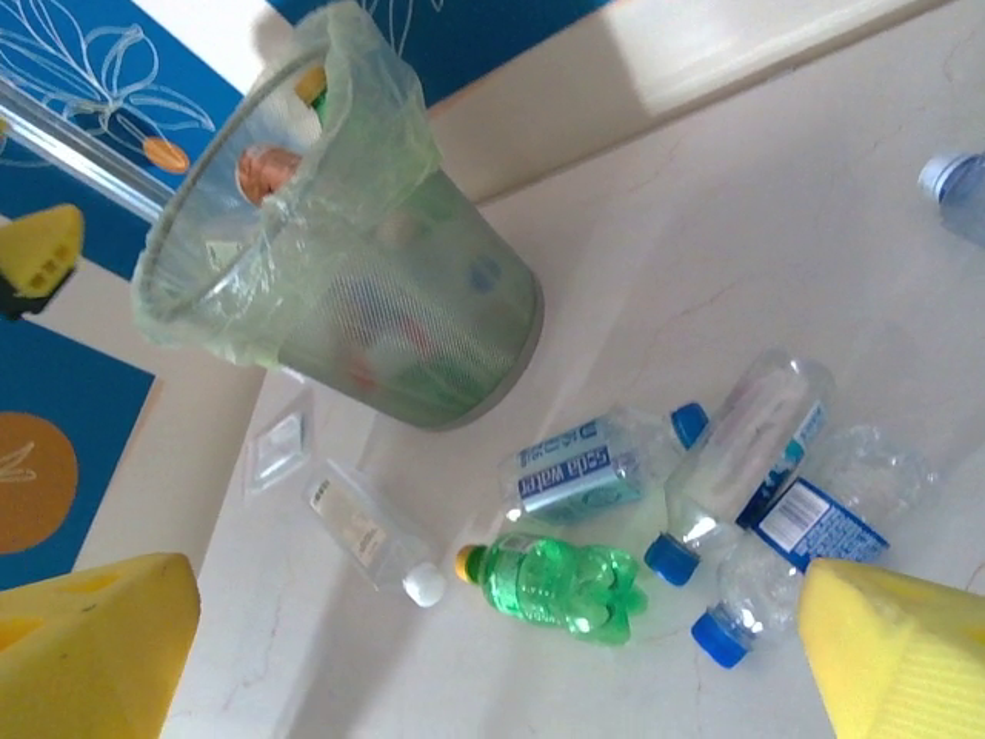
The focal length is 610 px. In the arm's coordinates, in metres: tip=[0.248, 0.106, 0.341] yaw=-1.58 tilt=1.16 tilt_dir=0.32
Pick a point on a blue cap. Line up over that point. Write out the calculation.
Blue cap: at (668, 558)
Spot straight below the gripper: (870, 715)
Error right in the picture ≈ -0.082 m
Error up in the picture ≈ 0.087 m
Picture right, in the arm's axes = (cos(yaw), sin(yaw)) = (cos(-1.58), sin(-1.58)) = (-0.009, -1.000)
Picture up, in the arm's axes = (-sin(yaw), cos(yaw)) = (1.000, -0.009)
Move = error right · picture right + error up · picture up = -0.082 · (-0.009, -1.000) + 0.087 · (1.000, -0.009) = (0.088, 0.081) m
New position = tip + move = (0.248, 0.106) + (0.088, 0.081) = (0.336, 0.187) m
Distance to move = √(0.088² + 0.081²) = 0.120 m
Already lined up (within 0.02 m)? 0.120 ≥ 0.02, so no
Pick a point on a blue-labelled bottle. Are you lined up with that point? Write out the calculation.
Blue-labelled bottle: at (741, 465)
Spot straight below the gripper: (870, 715)
Error right in the picture ≈ -0.024 m
Error up in the picture ≈ 0.131 m
Picture right, in the arm's axes = (cos(yaw), sin(yaw)) = (cos(-1.58), sin(-1.58)) = (-0.009, -1.000)
Picture up, in the arm's axes = (-sin(yaw), cos(yaw)) = (1.000, -0.009)
Move = error right · picture right + error up · picture up = -0.024 · (-0.009, -1.000) + 0.131 · (1.000, -0.009) = (0.131, 0.023) m
New position = tip + move = (0.248, 0.106) + (0.131, 0.023) = (0.379, 0.129) m
Distance to move = √(0.131² + 0.023²) = 0.133 m
Lined up (within 0.02 m)? 0.133 ≥ 0.02, so no
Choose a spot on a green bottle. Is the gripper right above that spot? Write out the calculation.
Green bottle: at (545, 581)
Spot straight below the gripper: (870, 715)
Error right in the picture ≈ -0.163 m
Error up in the picture ≈ 0.081 m
Picture right, in the arm's axes = (cos(yaw), sin(yaw)) = (cos(-1.58), sin(-1.58)) = (-0.009, -1.000)
Picture up, in the arm's axes = (-sin(yaw), cos(yaw)) = (1.000, -0.009)
Move = error right · picture right + error up · picture up = -0.163 · (-0.009, -1.000) + 0.081 · (1.000, -0.009) = (0.082, 0.162) m
New position = tip + move = (0.248, 0.106) + (0.082, 0.162) = (0.330, 0.268) m
Distance to move = √(0.082² + 0.162²) = 0.182 m
Lined up (within 0.02 m)? 0.182 ≥ 0.02, so no
